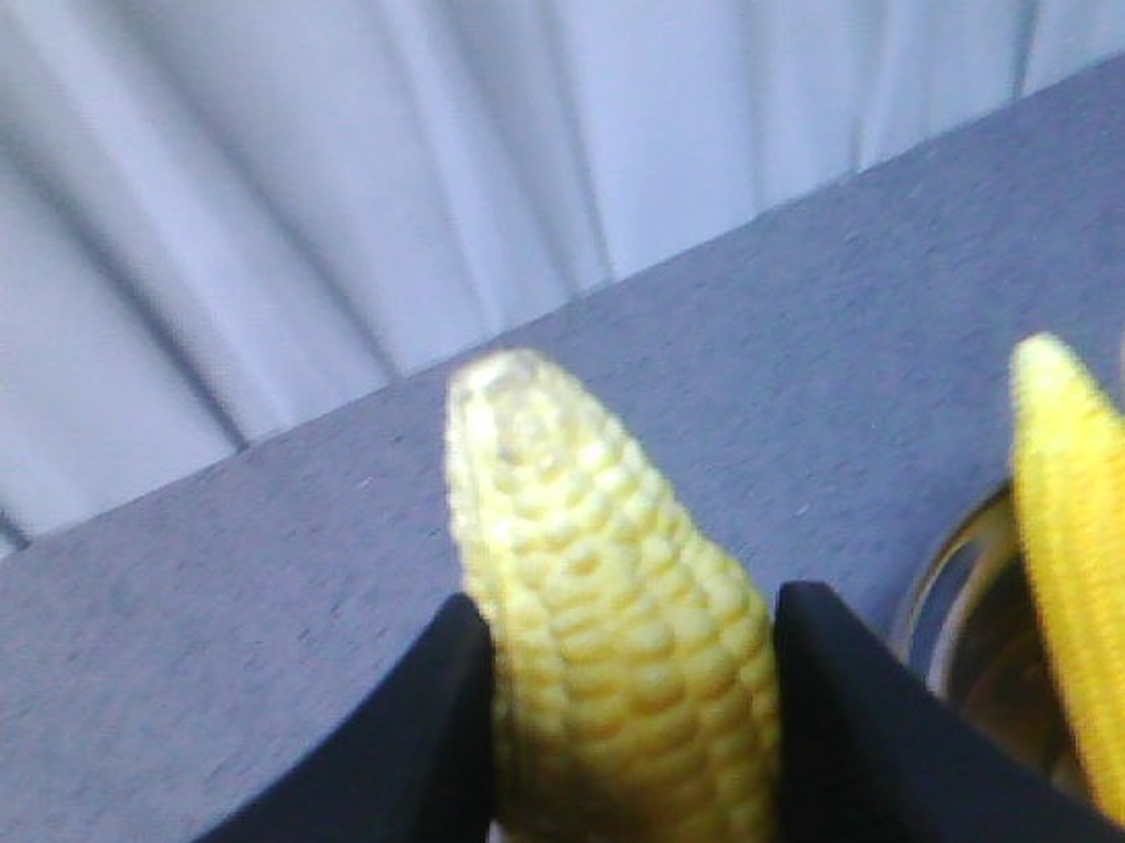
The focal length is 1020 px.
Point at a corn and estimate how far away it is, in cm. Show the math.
Pixel: (638, 737)
Edges: (497, 668), (769, 625)
Size in pixels = sqrt((769 - 497)^2 + (668 - 625)^2) = 275 px
Actual size ≈ 2.8 cm
Depth = focal length * actual size / size in pixels = 1020 * 2.8 / 275 = 10.4 cm
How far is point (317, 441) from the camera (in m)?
0.58
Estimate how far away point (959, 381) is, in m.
0.54
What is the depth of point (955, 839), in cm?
6.9
